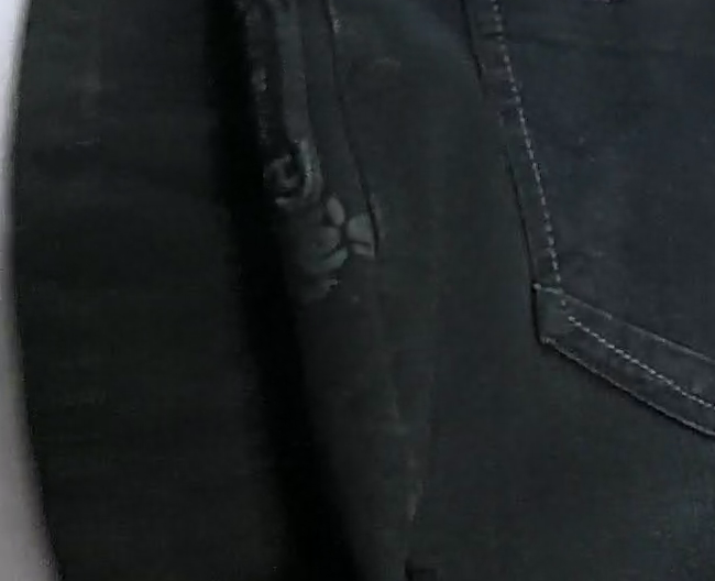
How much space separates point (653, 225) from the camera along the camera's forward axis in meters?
0.178

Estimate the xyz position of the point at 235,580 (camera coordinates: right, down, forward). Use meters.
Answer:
(-0.026, 0.059, 0.129)

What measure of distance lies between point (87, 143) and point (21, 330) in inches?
1.67

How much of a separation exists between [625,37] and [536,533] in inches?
5.83

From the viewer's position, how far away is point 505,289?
0.157 meters

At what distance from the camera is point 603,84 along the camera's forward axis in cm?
18.4

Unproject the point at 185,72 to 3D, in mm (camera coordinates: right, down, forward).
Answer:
(-39, -50, 146)

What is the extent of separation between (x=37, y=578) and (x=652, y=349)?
16.0 centimetres

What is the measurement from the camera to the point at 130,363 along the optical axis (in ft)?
0.442

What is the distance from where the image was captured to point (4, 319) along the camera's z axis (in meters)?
0.135

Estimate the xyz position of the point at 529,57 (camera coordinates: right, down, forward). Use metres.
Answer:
(0.046, -0.066, 0.177)

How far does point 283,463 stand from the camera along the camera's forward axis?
135 mm

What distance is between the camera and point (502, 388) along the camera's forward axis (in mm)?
152

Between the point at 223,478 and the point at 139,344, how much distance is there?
33 mm

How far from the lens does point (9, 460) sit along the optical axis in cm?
12.8

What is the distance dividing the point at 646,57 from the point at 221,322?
0.151 m

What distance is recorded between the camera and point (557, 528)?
14.9cm

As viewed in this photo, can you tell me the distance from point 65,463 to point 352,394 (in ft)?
0.210
